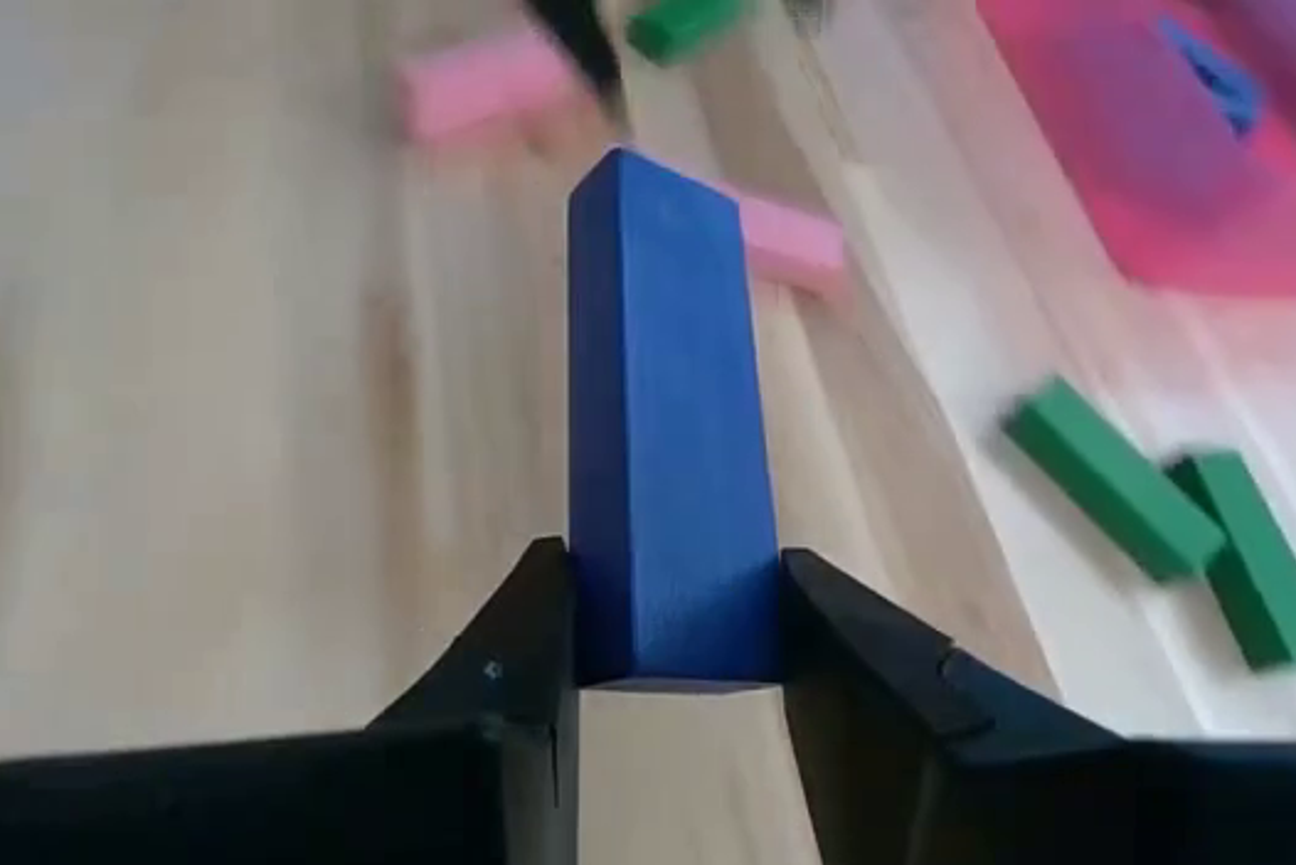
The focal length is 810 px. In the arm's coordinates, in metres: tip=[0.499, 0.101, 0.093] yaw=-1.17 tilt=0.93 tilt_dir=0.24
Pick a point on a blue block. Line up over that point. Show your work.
Blue block: at (671, 393)
Going straight down, the gripper lands at: (715, 580)
Gap right in the image ≈ -0.010 m
Gap up in the image ≈ 0.018 m
Image right, in the arm's axes = (cos(yaw), sin(yaw)) = (cos(-1.17), sin(-1.17)) = (0.390, -0.921)
Image up, in the arm's axes = (-sin(yaw), cos(yaw)) = (0.921, 0.390)
Move = gap right × image right + gap up × image up = -0.010 × (0.390, -0.921) + 0.018 × (0.921, 0.390) = (0.013, 0.016) m
New position = tip + move = (0.499, 0.101) + (0.013, 0.016) = (0.512, 0.117) m
Length of the move = √(0.013² + 0.016²) = 0.021 m
Already lined up (within 0.02 m)? 0.021 ≥ 0.02, so no
